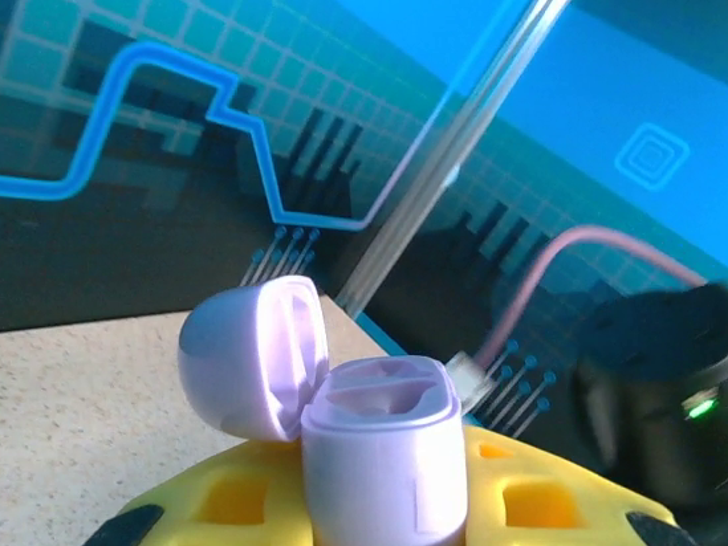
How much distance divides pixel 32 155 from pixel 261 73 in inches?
8.38

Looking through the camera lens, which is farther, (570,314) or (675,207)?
(570,314)

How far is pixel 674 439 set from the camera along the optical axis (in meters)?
0.166

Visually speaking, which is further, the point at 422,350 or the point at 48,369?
the point at 422,350

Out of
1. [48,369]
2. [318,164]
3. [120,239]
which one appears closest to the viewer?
[48,369]

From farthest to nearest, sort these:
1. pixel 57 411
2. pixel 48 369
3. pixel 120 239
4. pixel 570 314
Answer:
pixel 570 314, pixel 120 239, pixel 48 369, pixel 57 411

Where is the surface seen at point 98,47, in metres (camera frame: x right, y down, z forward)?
(-0.196, -0.167, 0.384)

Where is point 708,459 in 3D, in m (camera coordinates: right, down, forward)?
(0.114, 0.062, 0.166)

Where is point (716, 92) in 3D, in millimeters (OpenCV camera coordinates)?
(468, -240, 655)

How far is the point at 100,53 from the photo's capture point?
1.271 ft

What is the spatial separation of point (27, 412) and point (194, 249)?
233 mm

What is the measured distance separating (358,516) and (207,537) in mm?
18

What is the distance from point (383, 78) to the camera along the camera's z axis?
638 millimetres

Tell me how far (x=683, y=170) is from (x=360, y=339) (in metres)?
0.532

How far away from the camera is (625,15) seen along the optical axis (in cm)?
70.9

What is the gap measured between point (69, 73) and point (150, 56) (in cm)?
6.3

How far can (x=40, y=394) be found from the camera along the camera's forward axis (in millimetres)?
448

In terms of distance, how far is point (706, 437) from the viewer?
16.3 cm

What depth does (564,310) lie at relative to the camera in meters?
0.772

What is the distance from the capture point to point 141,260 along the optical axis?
0.549 metres

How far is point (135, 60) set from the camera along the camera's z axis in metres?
0.410

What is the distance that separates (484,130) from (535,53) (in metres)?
0.136

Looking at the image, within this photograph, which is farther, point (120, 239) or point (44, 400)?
point (120, 239)
